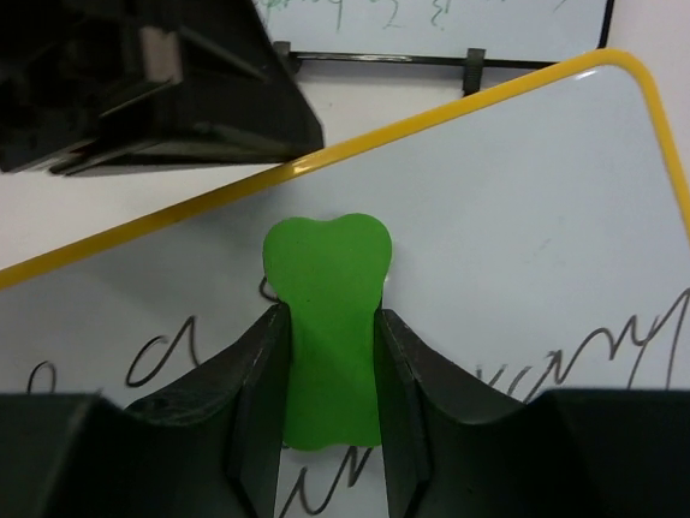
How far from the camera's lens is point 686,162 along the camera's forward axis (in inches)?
12.83

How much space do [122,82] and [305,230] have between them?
7.0cm

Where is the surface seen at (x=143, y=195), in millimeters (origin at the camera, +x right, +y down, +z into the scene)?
(-149, -47, 346)

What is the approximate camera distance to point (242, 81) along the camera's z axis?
5.15 inches

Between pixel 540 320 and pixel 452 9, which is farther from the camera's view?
pixel 452 9

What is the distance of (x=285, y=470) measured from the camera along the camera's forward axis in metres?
0.161

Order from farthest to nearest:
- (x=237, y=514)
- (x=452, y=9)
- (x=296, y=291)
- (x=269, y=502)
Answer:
(x=452, y=9) > (x=296, y=291) > (x=269, y=502) > (x=237, y=514)

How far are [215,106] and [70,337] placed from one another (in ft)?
0.286

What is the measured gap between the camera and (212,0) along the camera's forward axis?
0.406 feet

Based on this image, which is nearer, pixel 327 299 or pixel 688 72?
pixel 327 299

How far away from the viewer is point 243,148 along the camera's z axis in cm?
13.1

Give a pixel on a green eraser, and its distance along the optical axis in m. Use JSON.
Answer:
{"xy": [326, 291], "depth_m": 0.142}

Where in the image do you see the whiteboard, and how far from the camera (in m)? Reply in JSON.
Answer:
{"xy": [516, 242], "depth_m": 0.165}

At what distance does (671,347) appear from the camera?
17.9 centimetres

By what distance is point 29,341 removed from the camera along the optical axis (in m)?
0.144

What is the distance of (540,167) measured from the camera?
0.165 metres

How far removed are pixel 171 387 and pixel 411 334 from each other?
57 millimetres

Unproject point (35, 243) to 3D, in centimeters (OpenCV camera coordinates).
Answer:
(-22.2, -1.1, 33.0)
